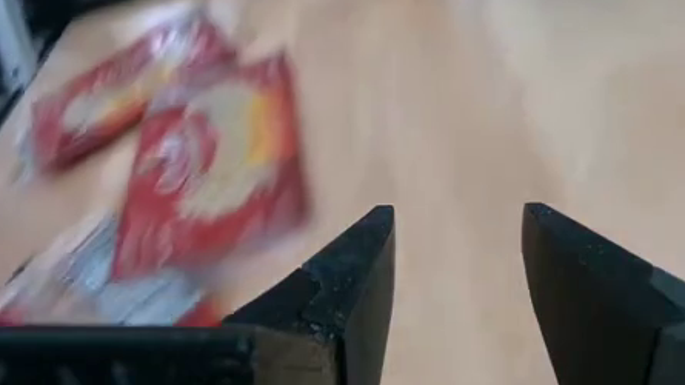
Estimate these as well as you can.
Input: If air were blown at the red popcorn packet near (216, 194) from the outside inward toward the photo's middle, which way would the red popcorn packet near (216, 194) be pushed, left or right?
a: right
b: left
Output: a: right
Input: Scanning the image from right to left, would you reach the red popcorn packet near (216, 194) after or before the gripper?
a: before
b: after
Output: b: after
